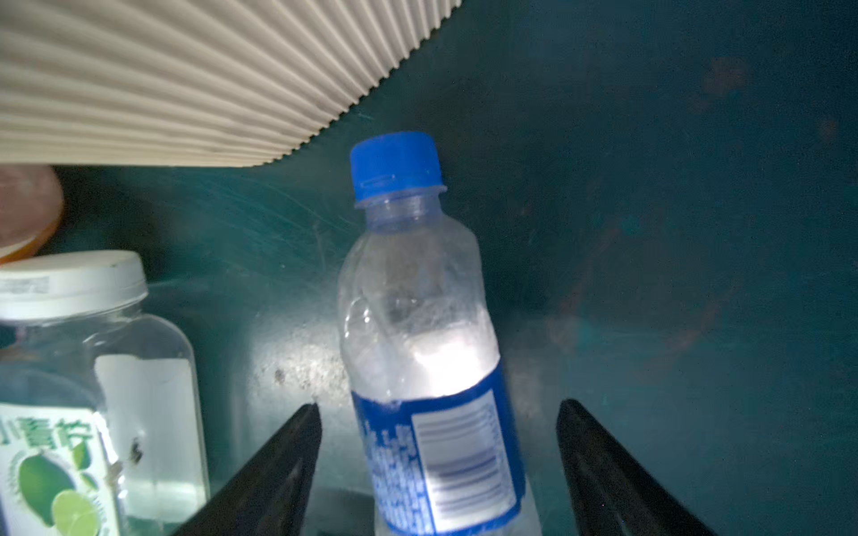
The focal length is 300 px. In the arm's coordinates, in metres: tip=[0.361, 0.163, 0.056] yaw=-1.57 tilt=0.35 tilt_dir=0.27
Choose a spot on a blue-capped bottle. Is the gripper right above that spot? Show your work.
Blue-capped bottle: at (418, 343)
Where the gripper would land: (427, 418)
Offset right in the picture ≈ -0.001 m
Offset up in the picture ≈ 0.026 m
Picture right, in the arm's axes = (cos(yaw), sin(yaw)) = (cos(-1.57), sin(-1.57)) = (0.001, -1.000)
Picture up, in the arm's axes = (-sin(yaw), cos(yaw)) = (1.000, 0.001)
Move = offset right × picture right + offset up × picture up = -0.001 × (0.001, -1.000) + 0.026 × (1.000, 0.001) = (0.026, 0.001) m
New position = tip + move = (0.361, 0.163) + (0.026, 0.001) = (0.387, 0.164) m
Length of the move = √(0.026² + 0.001²) = 0.026 m
Lined up (within 0.02 m)? 0.026 ≥ 0.02, so no
